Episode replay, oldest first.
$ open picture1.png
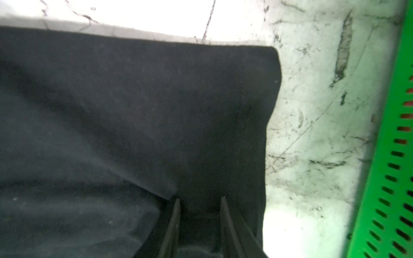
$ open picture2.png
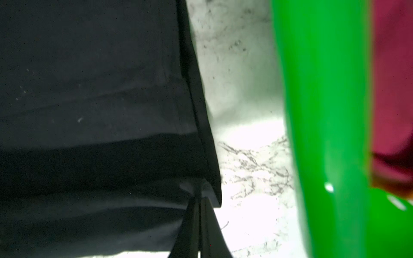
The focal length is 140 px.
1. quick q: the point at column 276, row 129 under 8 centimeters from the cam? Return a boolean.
false
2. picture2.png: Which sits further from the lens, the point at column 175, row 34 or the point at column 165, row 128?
the point at column 165, row 128
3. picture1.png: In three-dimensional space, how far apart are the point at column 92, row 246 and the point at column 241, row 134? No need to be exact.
12 centimeters
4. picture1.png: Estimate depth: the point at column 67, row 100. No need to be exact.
8 centimeters
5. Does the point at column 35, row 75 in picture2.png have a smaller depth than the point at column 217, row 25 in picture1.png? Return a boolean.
false
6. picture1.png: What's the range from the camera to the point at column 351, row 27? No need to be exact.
10 centimeters
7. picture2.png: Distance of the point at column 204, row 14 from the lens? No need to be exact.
11 centimeters
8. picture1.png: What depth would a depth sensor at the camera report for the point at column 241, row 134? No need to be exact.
9 centimeters
